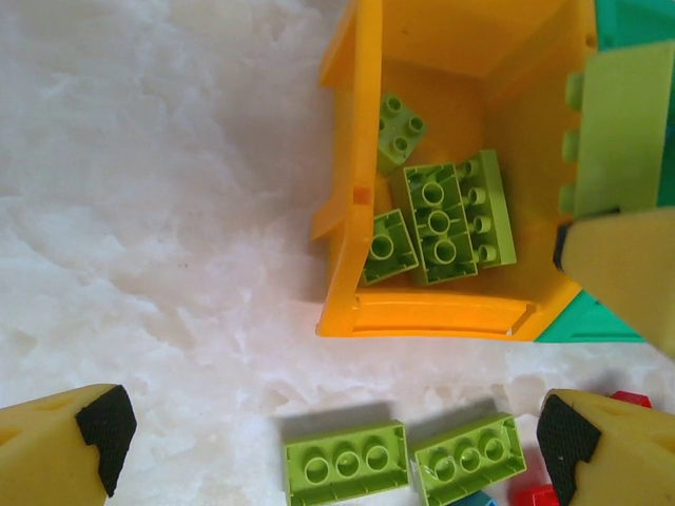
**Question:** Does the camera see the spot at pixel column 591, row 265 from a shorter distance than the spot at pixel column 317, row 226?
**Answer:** Yes.

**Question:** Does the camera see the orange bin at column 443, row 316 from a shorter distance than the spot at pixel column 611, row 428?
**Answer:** No.

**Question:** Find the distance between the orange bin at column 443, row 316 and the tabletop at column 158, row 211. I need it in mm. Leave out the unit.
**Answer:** 152

